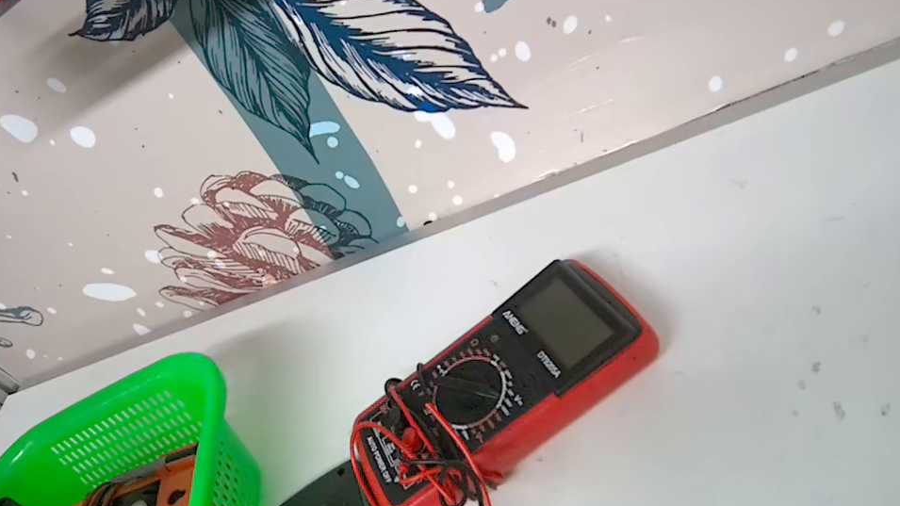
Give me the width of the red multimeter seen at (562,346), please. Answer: 3.2 in
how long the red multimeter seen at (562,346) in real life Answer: 7.4 in
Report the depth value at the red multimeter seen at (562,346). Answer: 14.9 in
